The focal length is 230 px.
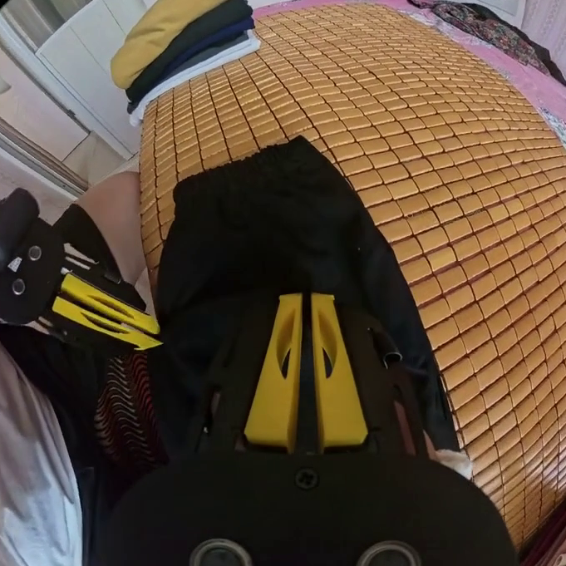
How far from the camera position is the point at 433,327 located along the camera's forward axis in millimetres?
197

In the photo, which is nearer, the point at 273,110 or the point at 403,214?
the point at 403,214

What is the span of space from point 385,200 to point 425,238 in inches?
2.38

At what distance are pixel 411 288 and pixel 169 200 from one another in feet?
1.020

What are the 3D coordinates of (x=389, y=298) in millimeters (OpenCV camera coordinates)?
(90, 13, 184)

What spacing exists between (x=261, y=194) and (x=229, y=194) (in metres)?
0.031

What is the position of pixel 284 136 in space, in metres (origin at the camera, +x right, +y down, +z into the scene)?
(-0.001, -0.191, 0.273)

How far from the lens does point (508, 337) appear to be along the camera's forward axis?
0.178 metres

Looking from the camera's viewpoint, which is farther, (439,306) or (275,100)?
(275,100)

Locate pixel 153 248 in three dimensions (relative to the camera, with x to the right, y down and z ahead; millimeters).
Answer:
(-169, -46, 279)

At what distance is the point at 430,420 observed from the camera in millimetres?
155

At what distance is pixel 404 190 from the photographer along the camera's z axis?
232 millimetres

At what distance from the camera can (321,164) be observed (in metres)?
0.215

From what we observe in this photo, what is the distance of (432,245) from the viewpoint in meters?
0.214

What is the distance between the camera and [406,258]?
0.216 meters

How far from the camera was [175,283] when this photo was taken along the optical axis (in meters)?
0.219

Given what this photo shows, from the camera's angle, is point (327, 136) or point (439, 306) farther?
point (327, 136)

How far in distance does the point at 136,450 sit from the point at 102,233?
352 mm

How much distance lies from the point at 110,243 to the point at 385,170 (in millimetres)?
385

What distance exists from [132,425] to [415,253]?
0.498 m

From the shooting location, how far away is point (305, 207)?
21.2 cm
